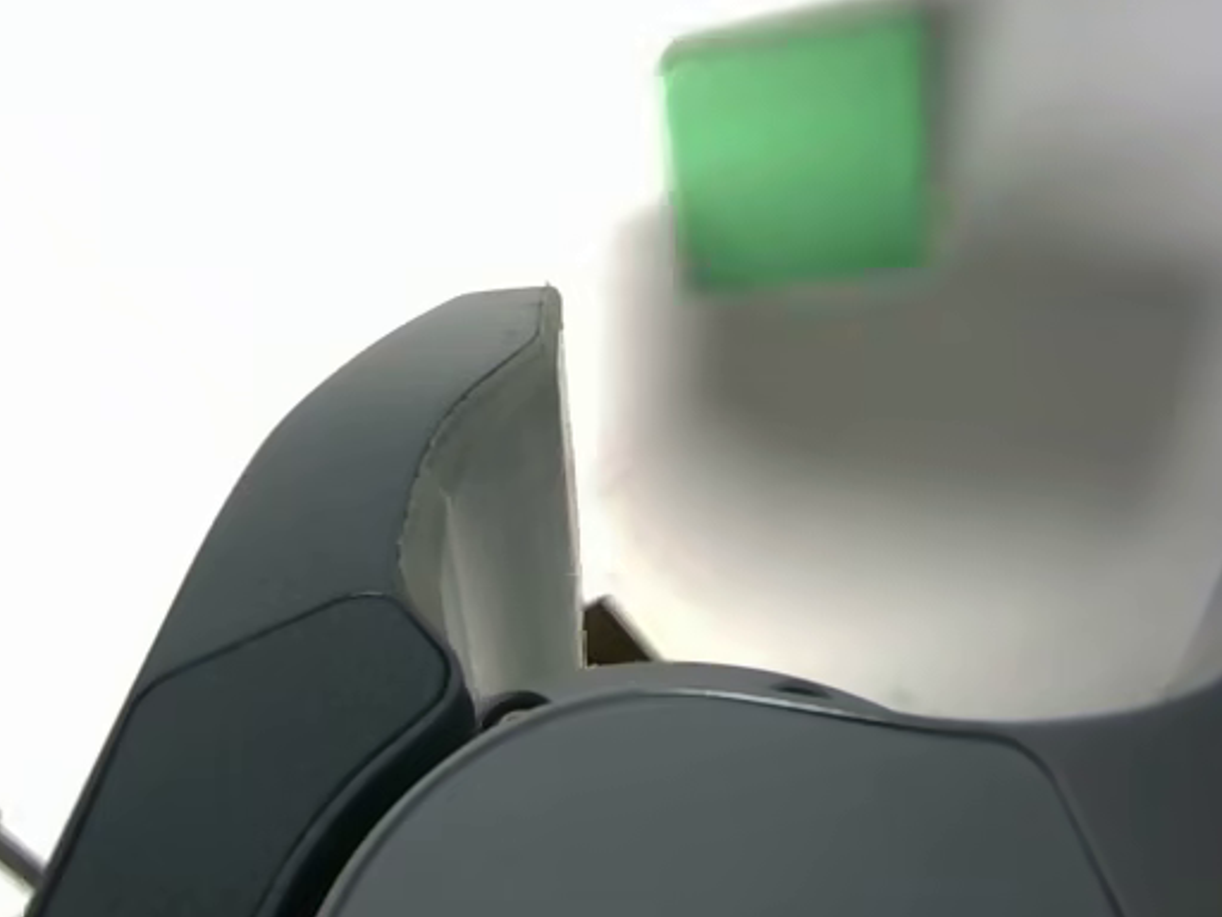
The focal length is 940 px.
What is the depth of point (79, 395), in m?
0.249
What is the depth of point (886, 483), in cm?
21.5
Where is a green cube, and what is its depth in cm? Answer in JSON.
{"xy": [798, 149], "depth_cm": 15.8}
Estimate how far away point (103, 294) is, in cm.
23.3
